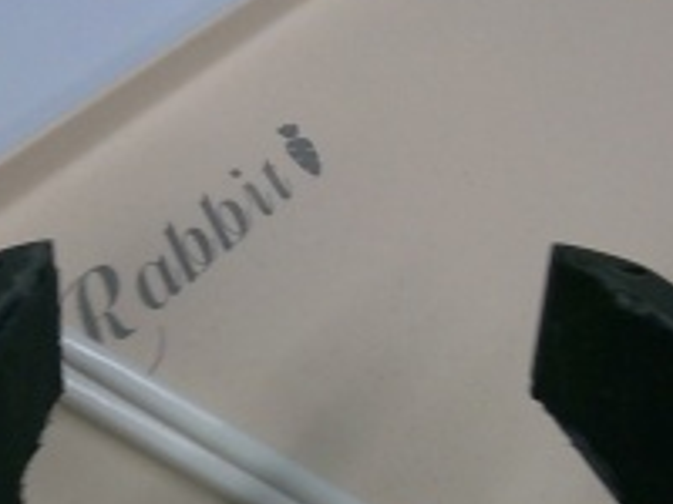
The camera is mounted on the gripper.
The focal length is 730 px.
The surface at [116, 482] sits 6.2 in from the camera.
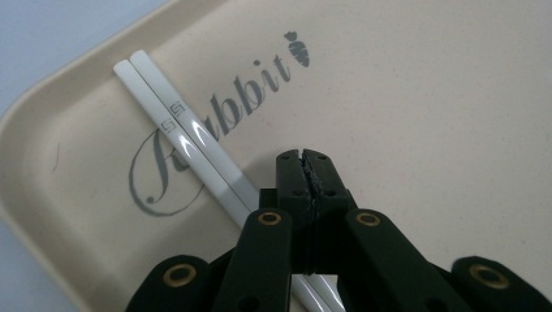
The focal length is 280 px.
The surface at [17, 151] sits 4.1 in from the camera.
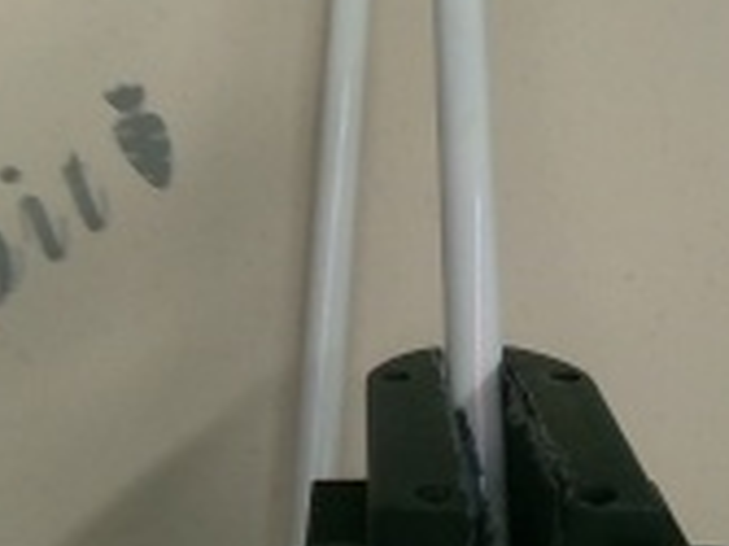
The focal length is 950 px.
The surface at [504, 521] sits 3.4 in from the camera.
